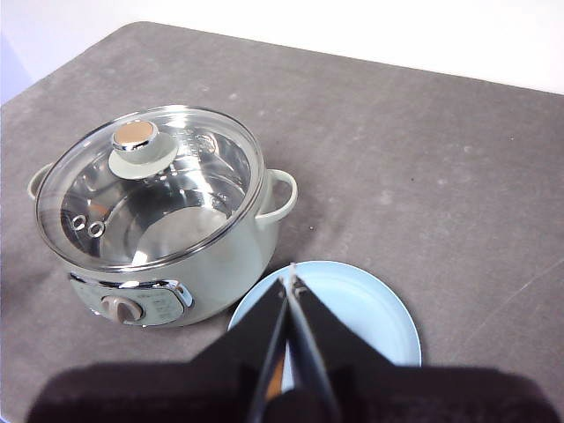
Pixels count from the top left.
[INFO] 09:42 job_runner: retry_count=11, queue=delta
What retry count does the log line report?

The log line reports a retry count of 11.

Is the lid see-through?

Yes, the lid is made of clear glass.

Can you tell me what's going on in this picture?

A robot gripper reaches over a light blue plate on a dark grey tabletop, next to a pale electric pot with a glass lid.

What's the 3D distance the steamer at (224, 259) to the plate at (374, 309)? No need to be exact.

approx. 18cm

quick q: the plate at (374, 309) under 30cm from the cam?

no

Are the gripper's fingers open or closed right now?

They look closed.

